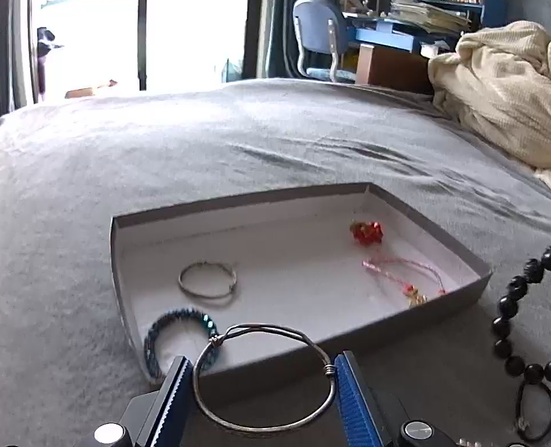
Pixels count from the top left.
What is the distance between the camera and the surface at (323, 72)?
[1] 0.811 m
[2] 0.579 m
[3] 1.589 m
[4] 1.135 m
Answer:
3
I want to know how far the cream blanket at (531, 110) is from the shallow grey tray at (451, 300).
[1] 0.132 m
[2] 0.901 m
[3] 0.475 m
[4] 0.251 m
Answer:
2
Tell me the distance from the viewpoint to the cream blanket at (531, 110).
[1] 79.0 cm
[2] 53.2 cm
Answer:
1
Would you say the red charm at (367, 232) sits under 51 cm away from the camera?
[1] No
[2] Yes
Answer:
2
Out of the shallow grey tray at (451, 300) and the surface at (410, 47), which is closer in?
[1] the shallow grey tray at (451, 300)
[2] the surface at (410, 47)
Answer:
1
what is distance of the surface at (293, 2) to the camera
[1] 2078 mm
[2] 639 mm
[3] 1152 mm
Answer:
1
